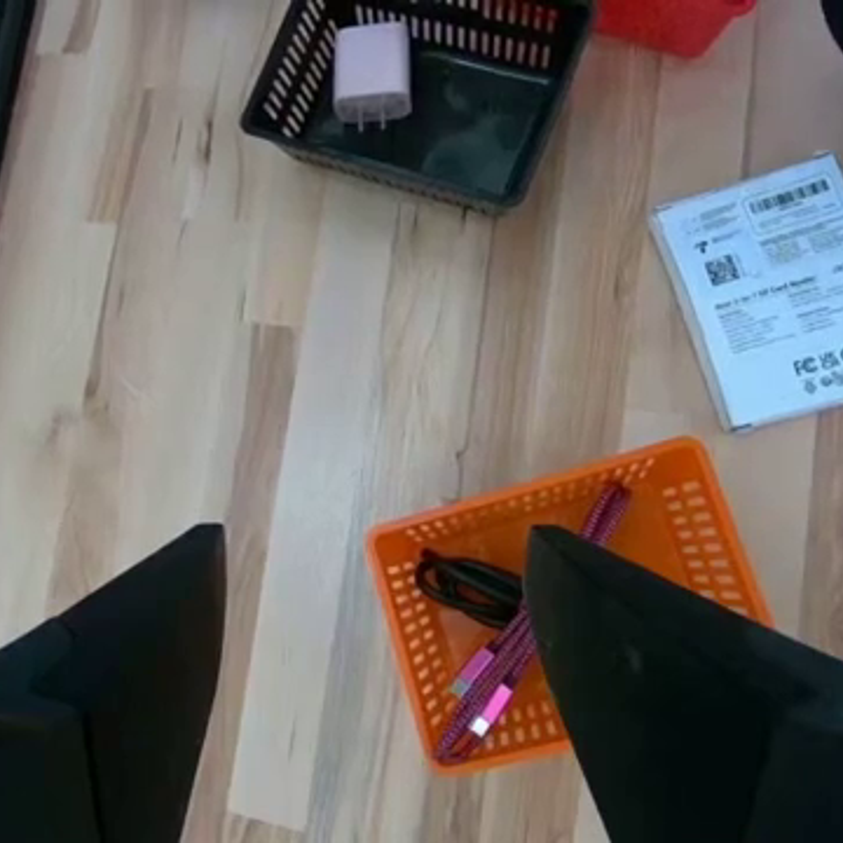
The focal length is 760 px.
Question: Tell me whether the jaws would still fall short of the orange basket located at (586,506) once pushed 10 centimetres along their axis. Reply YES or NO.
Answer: YES

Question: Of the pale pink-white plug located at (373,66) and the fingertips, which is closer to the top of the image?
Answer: The pale pink-white plug located at (373,66)

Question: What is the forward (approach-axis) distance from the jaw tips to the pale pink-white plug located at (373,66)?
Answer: 36.4 centimetres

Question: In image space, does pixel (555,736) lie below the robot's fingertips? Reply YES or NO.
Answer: YES

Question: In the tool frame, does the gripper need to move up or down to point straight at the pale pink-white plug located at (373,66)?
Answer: Up

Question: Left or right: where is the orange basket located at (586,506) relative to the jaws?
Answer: Right

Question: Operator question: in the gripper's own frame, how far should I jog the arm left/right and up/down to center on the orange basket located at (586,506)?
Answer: Right: 12.5 centimetres and down: 11.0 centimetres

